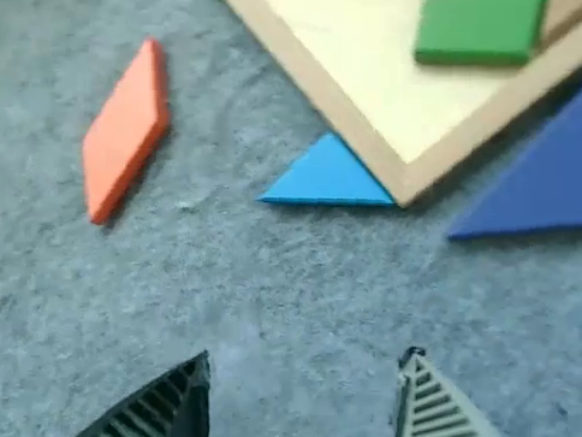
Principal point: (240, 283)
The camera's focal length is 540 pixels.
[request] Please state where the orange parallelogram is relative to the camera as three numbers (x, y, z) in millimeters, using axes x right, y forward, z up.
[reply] (-46, 221, 62)
